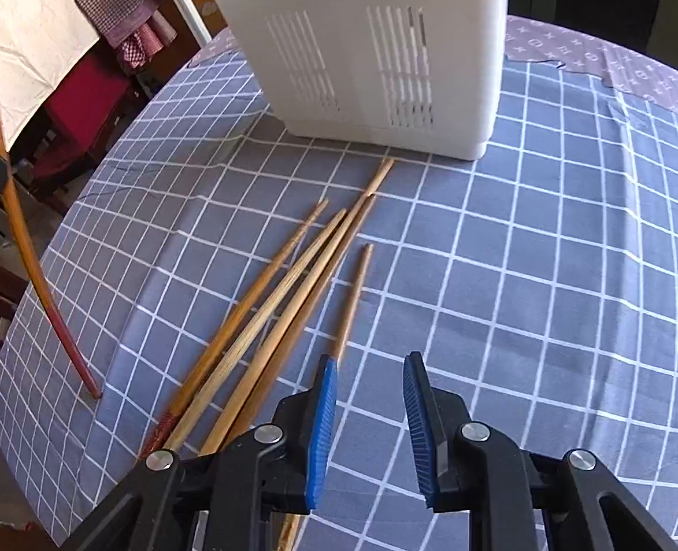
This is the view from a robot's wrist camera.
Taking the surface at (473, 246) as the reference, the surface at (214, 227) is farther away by 4.8 cm.
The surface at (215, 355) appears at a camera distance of 17.3 cm.
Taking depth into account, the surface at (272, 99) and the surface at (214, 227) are 8.7 cm apart.
